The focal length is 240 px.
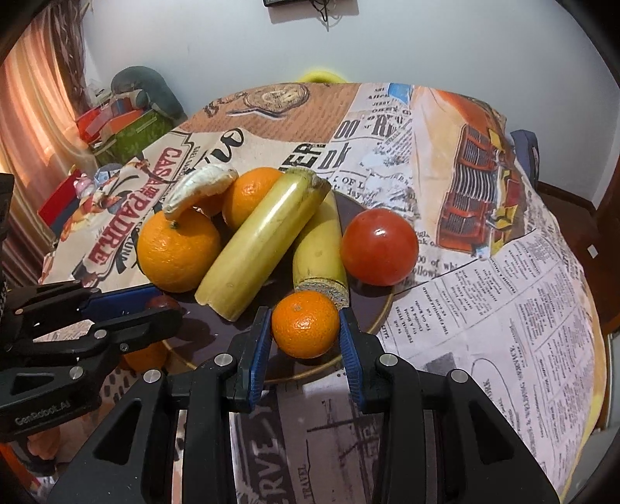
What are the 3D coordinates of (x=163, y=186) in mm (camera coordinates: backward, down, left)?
(-319, -110, 218)

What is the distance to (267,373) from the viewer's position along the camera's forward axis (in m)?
0.120

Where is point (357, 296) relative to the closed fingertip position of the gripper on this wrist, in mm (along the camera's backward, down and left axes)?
(-22, -11, -34)

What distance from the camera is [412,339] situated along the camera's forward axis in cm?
13.5

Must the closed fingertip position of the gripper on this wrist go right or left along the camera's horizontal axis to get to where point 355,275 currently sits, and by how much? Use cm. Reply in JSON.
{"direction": "right", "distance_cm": 3.1}

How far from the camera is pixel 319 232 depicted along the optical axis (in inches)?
6.26

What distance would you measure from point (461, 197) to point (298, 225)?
0.176m

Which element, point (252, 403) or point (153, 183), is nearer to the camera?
point (252, 403)

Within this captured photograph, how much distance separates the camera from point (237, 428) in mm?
113

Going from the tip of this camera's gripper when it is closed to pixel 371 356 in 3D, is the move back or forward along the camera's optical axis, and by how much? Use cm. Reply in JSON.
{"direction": "back", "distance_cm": 4.7}

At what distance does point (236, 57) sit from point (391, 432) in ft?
4.705

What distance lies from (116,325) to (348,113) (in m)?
0.409

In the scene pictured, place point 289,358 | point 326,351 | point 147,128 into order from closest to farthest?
point 326,351, point 289,358, point 147,128

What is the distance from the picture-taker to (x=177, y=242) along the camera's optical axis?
0.146m

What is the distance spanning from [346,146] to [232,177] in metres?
0.182

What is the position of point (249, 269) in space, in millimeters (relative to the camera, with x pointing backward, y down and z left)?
(-138, 8, 31)

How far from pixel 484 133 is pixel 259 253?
1.246 feet

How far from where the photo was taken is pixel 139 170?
0.318 m

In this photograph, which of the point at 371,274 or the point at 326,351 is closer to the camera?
the point at 326,351

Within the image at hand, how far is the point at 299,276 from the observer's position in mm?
144

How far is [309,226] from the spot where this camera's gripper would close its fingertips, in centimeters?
6.5

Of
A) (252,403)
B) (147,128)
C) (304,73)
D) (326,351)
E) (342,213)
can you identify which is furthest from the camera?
(147,128)

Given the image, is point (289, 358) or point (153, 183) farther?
point (153, 183)

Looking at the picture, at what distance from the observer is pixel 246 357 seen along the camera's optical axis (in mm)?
80

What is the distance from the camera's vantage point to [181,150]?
1.193 feet

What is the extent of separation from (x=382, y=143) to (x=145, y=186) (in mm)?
355

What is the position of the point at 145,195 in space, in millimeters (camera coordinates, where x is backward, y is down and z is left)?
(-296, -92, 237)
